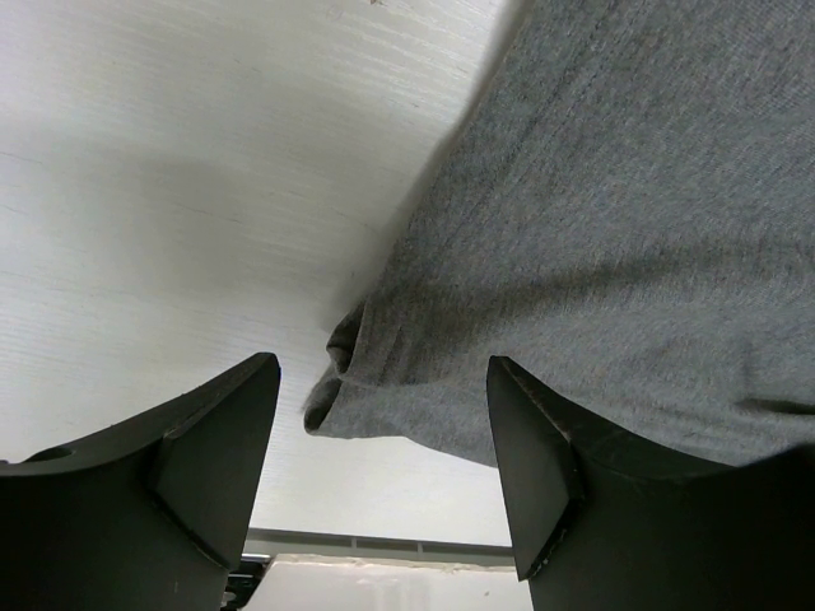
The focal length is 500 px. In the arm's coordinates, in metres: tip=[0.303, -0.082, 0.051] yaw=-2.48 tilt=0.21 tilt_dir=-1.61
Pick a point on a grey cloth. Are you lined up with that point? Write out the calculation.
Grey cloth: at (609, 234)
Spot straight below the gripper: (371, 305)
Offset right in the picture ≈ 0.076 m
Offset up in the picture ≈ 0.026 m
Picture right, in the arm's axes = (cos(yaw), sin(yaw)) = (cos(-2.48), sin(-2.48)) = (-0.789, -0.614)
Picture up, in the arm's axes = (-sin(yaw), cos(yaw)) = (0.614, -0.789)
Move = offset right × picture right + offset up × picture up = 0.076 × (-0.789, -0.614) + 0.026 × (0.614, -0.789) = (-0.044, -0.067) m
New position = tip + move = (0.303, -0.082) + (-0.044, -0.067) = (0.259, -0.149) m
Distance to move = √((-0.044)² + (-0.067)²) = 0.080 m
Lined up (within 0.02 m)? 0.080 ≥ 0.02, so no
